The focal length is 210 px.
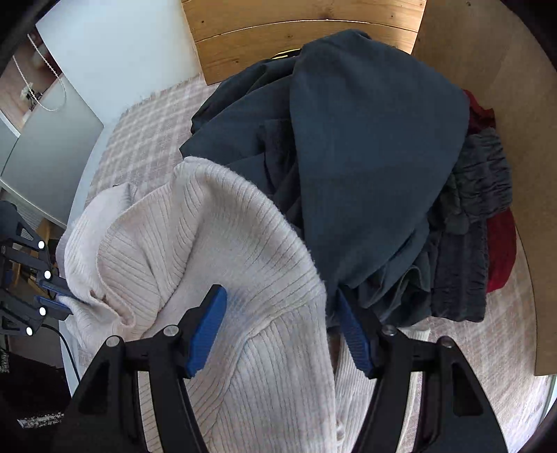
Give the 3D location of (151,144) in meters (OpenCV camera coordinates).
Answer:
(-0.195, -0.133, 0.263)

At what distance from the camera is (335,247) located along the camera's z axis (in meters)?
0.100

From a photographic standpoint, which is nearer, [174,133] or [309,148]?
[309,148]

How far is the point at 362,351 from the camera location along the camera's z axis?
0.068 m

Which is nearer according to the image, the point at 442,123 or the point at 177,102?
the point at 442,123

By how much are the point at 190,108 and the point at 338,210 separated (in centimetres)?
31.5

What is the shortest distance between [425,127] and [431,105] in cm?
1.7

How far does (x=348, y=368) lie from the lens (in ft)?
0.417

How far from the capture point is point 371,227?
9.8 centimetres

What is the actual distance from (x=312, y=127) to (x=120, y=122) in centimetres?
46.2

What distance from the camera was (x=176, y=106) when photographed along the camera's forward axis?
0.966 feet

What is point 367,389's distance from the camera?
120 millimetres

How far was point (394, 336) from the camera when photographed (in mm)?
65

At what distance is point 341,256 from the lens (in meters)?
0.100

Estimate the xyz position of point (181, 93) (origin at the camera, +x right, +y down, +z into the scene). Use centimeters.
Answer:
(-18.8, -26.5, 31.1)

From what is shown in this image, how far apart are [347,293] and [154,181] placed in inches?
9.89

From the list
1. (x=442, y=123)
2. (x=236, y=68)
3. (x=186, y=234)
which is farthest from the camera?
(x=236, y=68)
